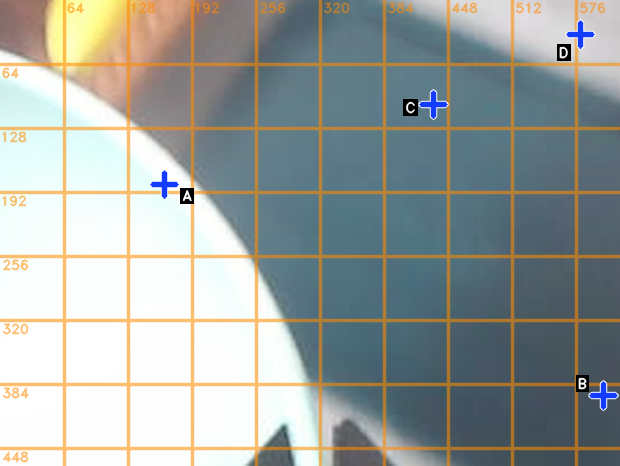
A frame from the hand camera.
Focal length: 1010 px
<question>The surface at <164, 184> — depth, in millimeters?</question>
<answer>115</answer>
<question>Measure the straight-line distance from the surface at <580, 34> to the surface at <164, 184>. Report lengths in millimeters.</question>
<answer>337</answer>
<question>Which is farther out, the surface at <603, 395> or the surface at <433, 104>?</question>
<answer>surface at <433, 104></answer>
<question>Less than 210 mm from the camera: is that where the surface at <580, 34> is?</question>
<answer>no</answer>
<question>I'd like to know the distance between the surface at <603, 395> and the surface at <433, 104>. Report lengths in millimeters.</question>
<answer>135</answer>
